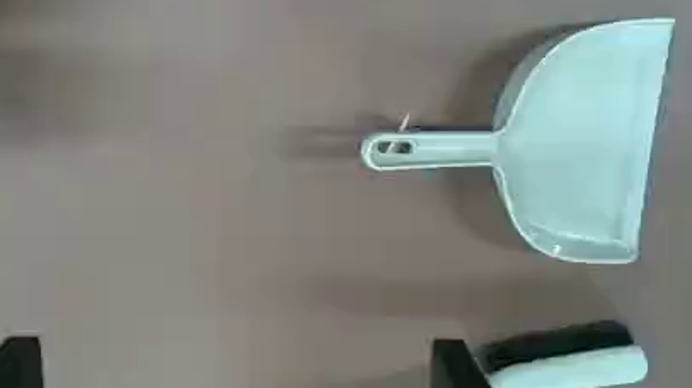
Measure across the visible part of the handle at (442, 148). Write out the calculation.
Physical size ~ 12.3 cm
Endpoints: (361, 152), (496, 146)
Apparent size = sqrt((496 - 361)**2 + (152 - 146)**2) = 135 px
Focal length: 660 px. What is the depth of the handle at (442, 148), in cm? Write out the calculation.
Distance = focal length * physical size / apparent size = 660 * 12.3 / 135 = 60.1 cm
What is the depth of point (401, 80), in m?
0.618
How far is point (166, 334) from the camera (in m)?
0.675
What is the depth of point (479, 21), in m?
0.606
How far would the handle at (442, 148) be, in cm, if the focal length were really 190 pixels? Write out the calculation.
Distance = focal length * physical size / apparent size = 190 * 12.3 / 135 = 17.3 cm
